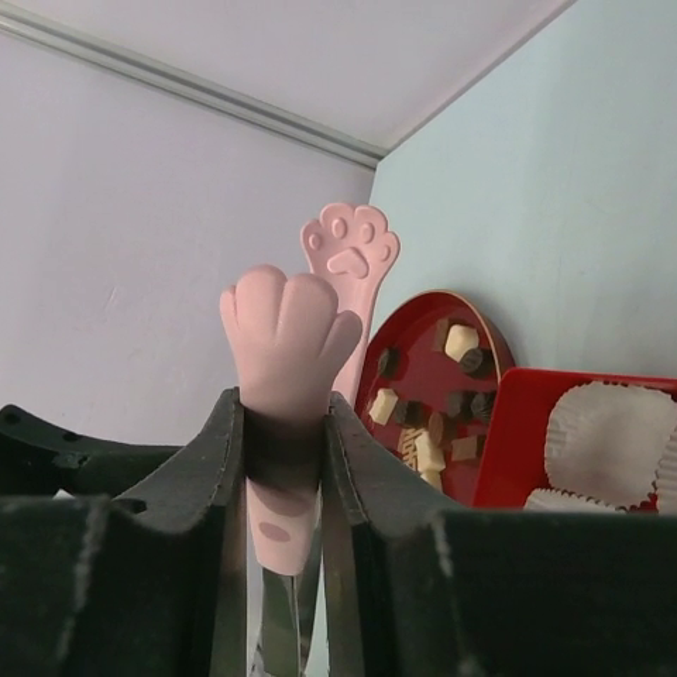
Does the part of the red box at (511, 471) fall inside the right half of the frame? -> yes
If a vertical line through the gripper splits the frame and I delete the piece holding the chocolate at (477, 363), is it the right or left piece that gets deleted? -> right
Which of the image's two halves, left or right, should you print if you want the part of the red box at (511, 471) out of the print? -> left
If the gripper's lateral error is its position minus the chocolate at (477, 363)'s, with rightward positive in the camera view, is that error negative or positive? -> negative
